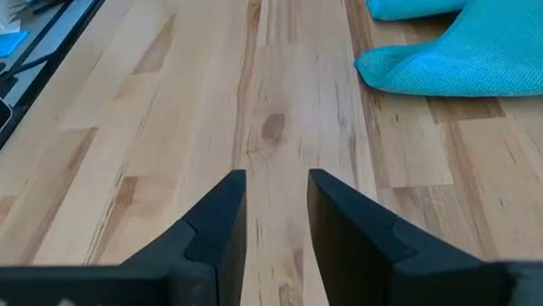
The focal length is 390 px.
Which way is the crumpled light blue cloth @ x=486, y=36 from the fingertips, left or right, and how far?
Right 6.3 inches

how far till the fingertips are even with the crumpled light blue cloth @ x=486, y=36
Approximately 7.1 inches

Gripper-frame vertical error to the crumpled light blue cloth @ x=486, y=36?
Up 0.6 inches

